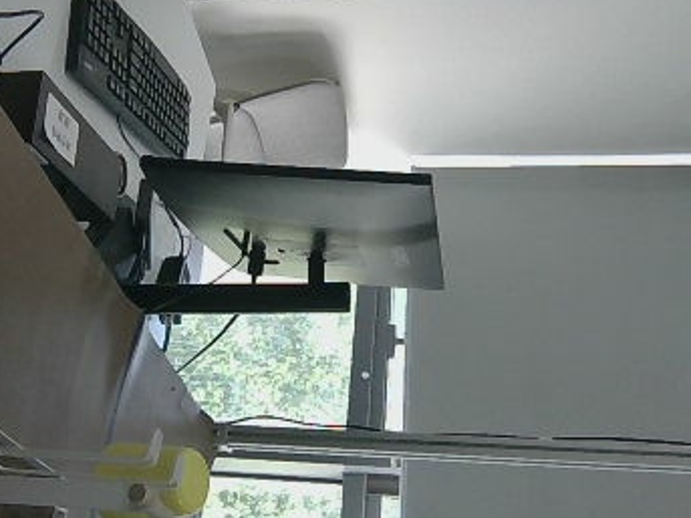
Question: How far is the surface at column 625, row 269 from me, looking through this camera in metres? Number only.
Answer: 2.66

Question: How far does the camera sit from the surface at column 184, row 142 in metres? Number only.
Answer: 1.52

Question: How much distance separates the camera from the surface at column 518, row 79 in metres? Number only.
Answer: 2.55

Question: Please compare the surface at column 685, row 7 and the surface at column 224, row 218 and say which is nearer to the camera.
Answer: surface at column 224, row 218

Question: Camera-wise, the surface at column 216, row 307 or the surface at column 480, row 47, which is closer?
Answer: surface at column 216, row 307

